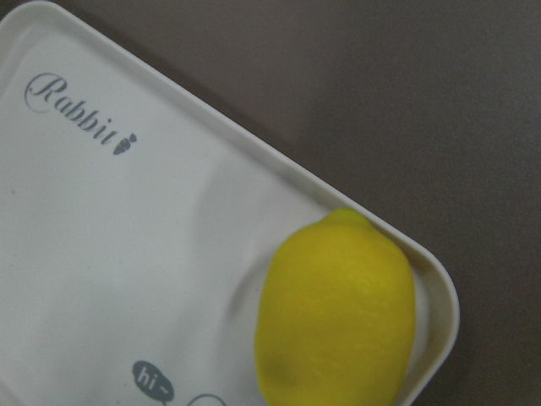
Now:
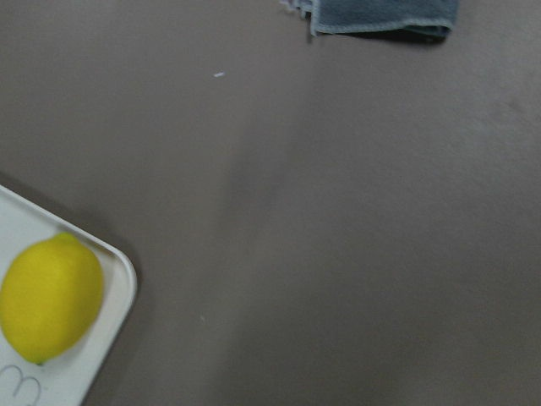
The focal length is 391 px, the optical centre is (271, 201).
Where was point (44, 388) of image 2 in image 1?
out of view
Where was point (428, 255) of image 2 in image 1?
out of view
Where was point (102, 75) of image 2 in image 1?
out of view
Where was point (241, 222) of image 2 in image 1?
out of view
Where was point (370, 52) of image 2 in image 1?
out of view
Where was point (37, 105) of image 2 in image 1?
out of view
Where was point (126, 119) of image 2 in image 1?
[431, 12]
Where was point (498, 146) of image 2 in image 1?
out of view
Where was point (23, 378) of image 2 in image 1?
out of view
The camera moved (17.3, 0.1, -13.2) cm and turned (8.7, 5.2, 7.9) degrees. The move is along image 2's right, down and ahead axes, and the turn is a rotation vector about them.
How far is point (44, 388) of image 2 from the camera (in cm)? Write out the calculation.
Match in image 1: out of view, so can't triangulate
Depth ≈ 30.6 cm
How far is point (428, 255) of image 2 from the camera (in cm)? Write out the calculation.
Match in image 1: out of view, so can't triangulate
Depth ≈ 27.3 cm
